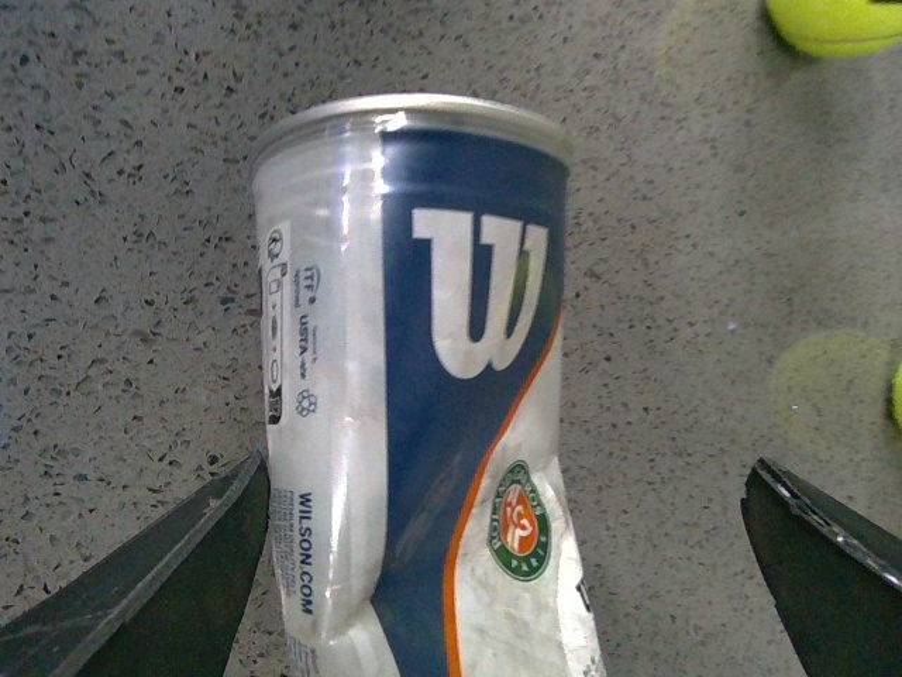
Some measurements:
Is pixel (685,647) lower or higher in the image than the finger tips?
Lower
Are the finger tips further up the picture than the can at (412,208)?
No
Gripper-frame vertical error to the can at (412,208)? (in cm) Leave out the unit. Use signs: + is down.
-4.5
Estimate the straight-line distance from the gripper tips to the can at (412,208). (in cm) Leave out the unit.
4.8
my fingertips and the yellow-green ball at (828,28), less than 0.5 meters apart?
Yes
